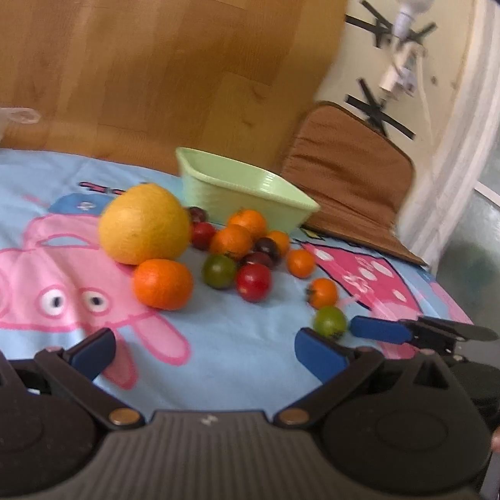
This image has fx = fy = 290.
**Question:** Is the tangerine wider than 20 mm in width? Return a boolean.
**Answer:** true

**Question:** Using the tangerine as the anchor, say whether the empty light green dish at (240,194) is right or left of it in the image.
**Answer:** right

**Question:** When the lone green tomato at (329,321) is moved to the big yellow citrus, does it go right or left in the photo?
**Answer:** left

**Question:** Considering only the vertical axis of the image, is the lone green tomato at (329,321) down or up from the big yellow citrus?
**Answer:** down

